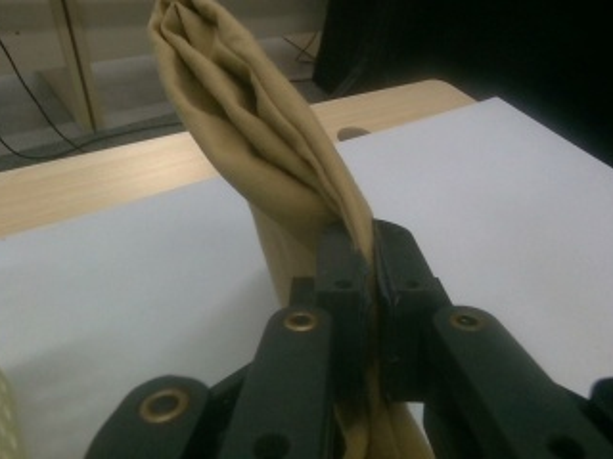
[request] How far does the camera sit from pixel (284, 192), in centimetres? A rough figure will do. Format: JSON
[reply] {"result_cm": 12}
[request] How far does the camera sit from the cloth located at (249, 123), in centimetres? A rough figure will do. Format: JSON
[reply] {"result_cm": 12}
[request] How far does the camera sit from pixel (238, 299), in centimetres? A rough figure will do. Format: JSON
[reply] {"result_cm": 29}
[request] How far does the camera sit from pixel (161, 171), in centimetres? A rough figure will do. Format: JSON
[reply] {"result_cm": 40}
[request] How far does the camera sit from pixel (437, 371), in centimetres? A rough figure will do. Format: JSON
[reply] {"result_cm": 7}
